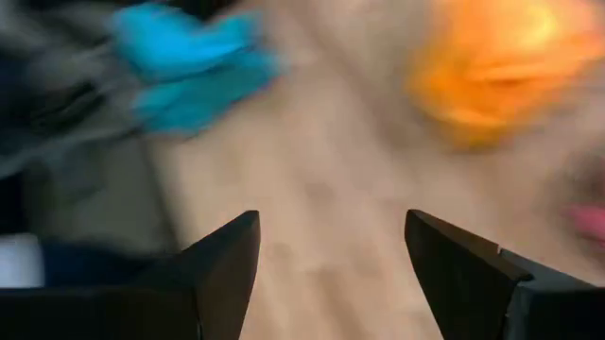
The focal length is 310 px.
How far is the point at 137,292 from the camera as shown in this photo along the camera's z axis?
0.04 metres

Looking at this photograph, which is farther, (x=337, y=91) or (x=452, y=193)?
(x=337, y=91)

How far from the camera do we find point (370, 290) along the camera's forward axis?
1.386 ft

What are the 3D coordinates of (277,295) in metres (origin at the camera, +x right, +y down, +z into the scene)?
(-0.048, 0.188, 0.462)

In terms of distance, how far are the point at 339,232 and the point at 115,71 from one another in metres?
0.58

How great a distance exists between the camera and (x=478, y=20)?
333mm

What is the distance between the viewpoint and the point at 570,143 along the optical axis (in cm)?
38.3

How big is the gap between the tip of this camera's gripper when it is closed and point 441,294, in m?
0.04

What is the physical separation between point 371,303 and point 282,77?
1.292 feet

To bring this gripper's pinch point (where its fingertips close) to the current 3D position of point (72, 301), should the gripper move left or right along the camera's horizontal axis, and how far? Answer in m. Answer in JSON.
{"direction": "left", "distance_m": 0.038}

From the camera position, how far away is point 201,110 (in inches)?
21.73

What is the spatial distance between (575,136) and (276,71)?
450mm

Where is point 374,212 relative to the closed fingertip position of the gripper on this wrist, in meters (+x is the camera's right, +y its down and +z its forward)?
(0.083, 0.043, 0.335)

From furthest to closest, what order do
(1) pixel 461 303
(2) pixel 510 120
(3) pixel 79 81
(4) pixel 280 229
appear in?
(3) pixel 79 81 → (4) pixel 280 229 → (2) pixel 510 120 → (1) pixel 461 303

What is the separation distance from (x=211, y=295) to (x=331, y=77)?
49.1 centimetres

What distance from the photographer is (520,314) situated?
57 millimetres

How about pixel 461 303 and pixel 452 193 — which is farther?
pixel 452 193

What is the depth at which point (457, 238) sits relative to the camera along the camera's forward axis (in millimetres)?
82

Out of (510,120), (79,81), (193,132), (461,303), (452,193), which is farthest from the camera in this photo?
(79,81)

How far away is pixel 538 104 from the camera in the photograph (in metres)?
0.35

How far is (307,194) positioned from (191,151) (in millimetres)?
251

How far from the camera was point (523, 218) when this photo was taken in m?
0.38

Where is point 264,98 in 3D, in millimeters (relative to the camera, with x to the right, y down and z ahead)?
(-81, -128, 554)

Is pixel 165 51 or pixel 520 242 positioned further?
pixel 165 51

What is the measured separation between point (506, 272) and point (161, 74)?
53.3 centimetres

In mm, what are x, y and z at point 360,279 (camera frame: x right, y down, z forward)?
(71, 152, 430)

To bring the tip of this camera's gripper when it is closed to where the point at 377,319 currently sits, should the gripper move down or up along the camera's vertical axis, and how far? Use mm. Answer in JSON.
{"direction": "down", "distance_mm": 182}
